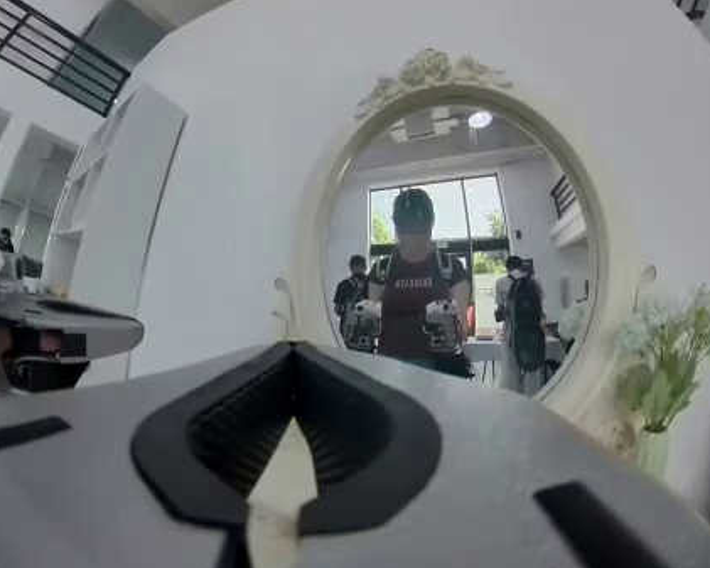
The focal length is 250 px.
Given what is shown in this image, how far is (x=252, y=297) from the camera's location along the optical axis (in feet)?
1.791

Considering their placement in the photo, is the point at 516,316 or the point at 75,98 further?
the point at 75,98

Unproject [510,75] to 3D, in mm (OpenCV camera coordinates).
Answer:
(307, -346, 341)

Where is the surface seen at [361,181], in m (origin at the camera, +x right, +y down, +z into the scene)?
(0.019, -0.202, 0.483)

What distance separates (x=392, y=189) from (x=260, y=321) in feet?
1.262

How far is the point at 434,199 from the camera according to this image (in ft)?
1.453

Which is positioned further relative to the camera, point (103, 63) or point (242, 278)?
point (103, 63)

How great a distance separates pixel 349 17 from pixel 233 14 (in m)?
1.102

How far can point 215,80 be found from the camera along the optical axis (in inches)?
30.00

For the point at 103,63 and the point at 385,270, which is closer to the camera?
the point at 385,270

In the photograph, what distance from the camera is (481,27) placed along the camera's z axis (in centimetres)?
39.8

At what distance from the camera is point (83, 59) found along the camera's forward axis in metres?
1.155

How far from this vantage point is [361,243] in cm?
47.4

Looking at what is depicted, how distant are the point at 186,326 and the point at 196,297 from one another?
90 mm

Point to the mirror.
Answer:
(466,258)

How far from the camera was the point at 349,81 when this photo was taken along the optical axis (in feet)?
1.667

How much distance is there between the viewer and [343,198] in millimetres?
491

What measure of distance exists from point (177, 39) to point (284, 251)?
2.575m
